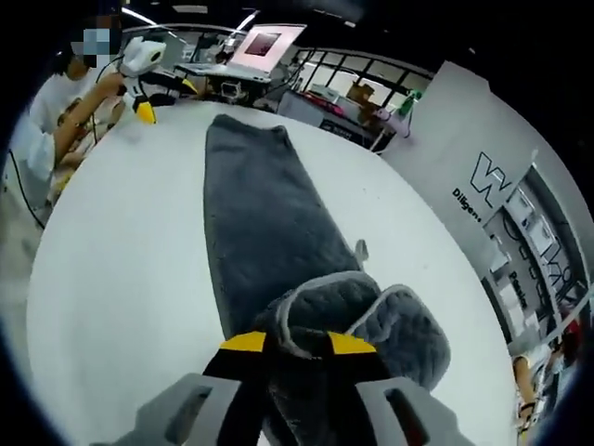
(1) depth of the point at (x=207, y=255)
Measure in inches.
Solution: 6.7 inches or so.
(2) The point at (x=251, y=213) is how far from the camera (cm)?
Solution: Maybe 21.8 centimeters.
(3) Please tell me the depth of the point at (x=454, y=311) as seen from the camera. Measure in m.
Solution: Roughly 0.291 meters.
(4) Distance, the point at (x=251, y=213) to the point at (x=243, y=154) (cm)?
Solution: That's roughly 14.3 centimeters.
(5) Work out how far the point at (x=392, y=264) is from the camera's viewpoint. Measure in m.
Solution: Looks like 0.293 meters.
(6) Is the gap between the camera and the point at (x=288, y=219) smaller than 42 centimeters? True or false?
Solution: true
